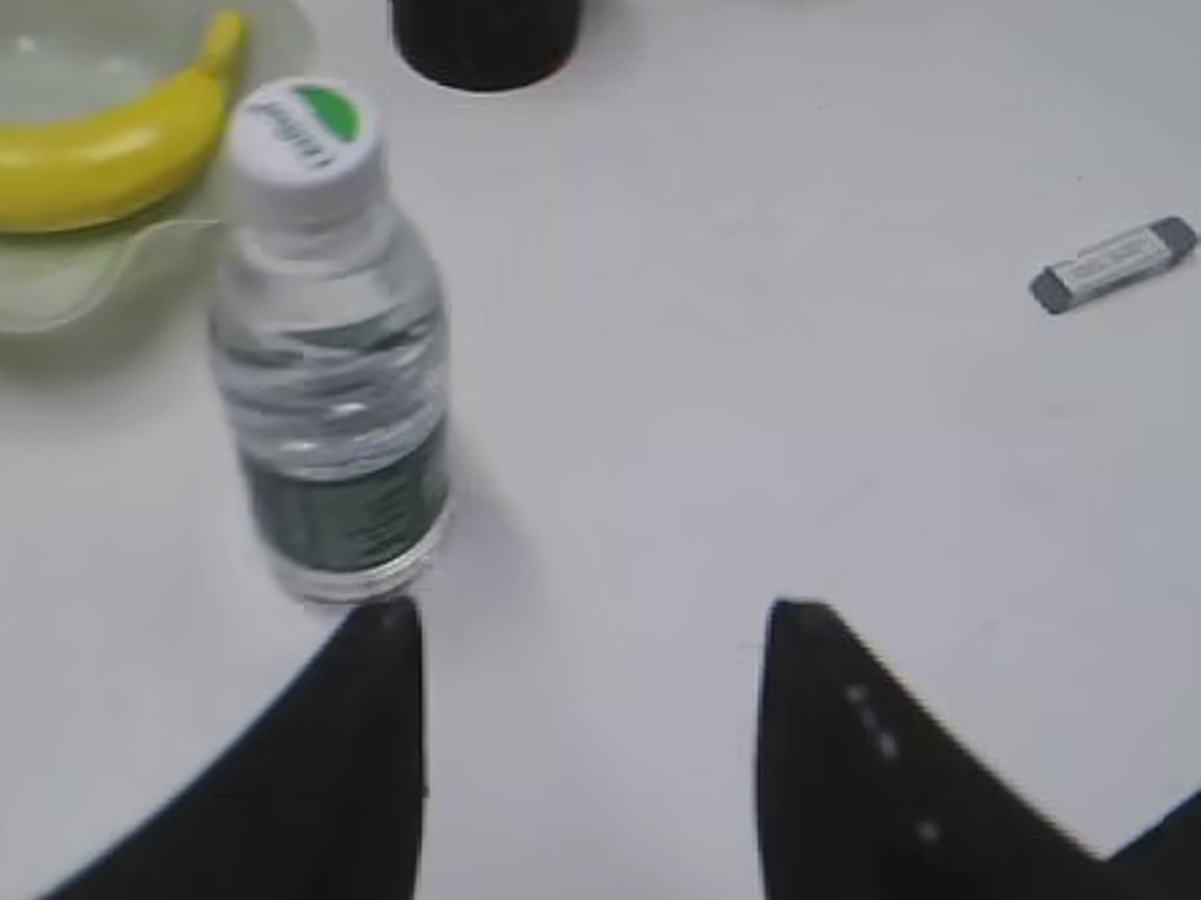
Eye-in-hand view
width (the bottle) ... 2.2 inches
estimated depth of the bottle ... 11.4 inches
